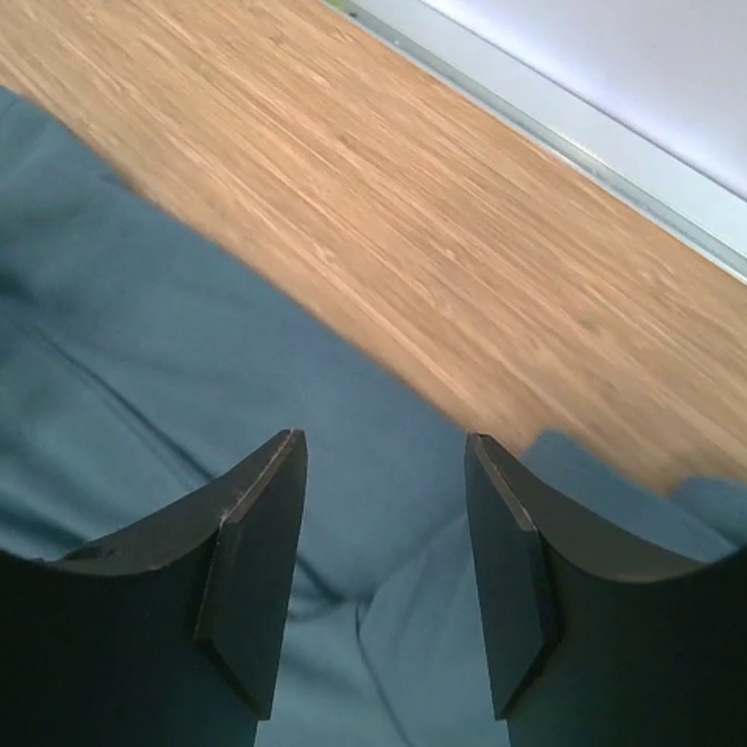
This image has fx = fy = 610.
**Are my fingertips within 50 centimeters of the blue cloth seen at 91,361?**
Yes.

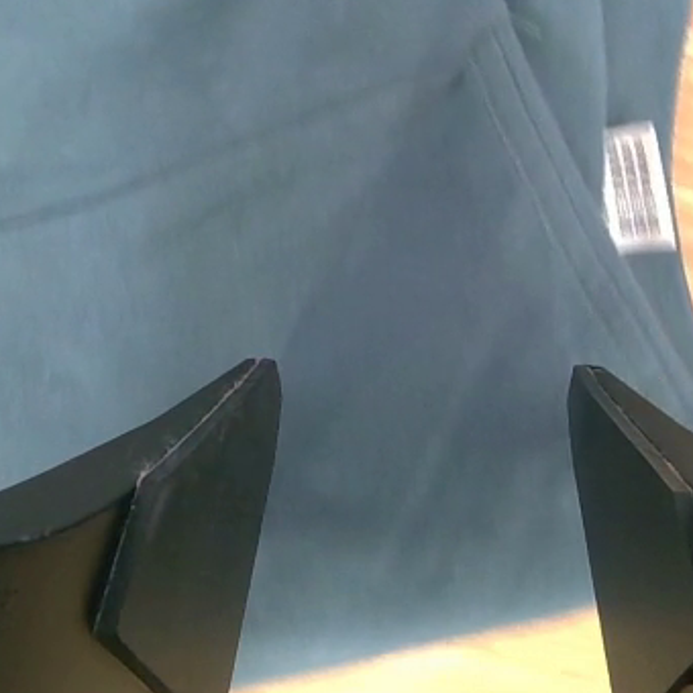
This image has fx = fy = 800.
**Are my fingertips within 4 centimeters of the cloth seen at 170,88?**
No.

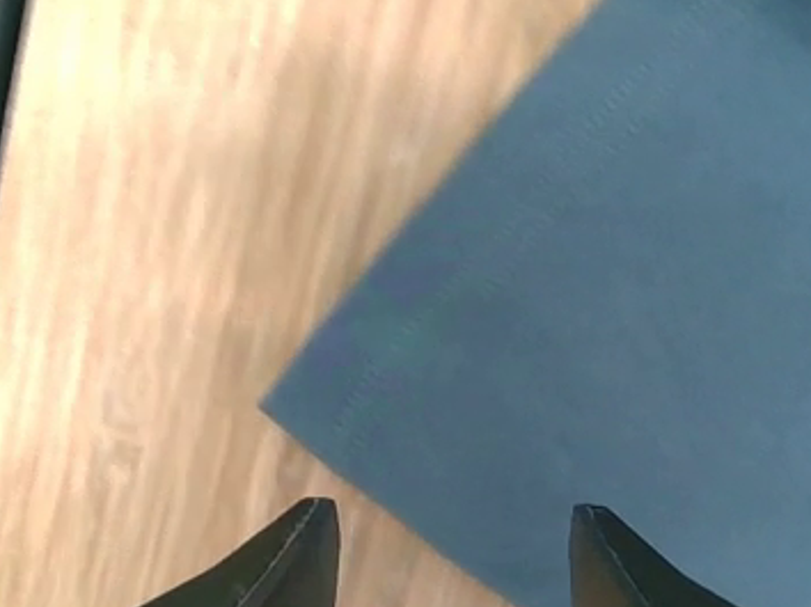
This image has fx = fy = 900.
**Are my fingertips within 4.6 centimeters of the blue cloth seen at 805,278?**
No.

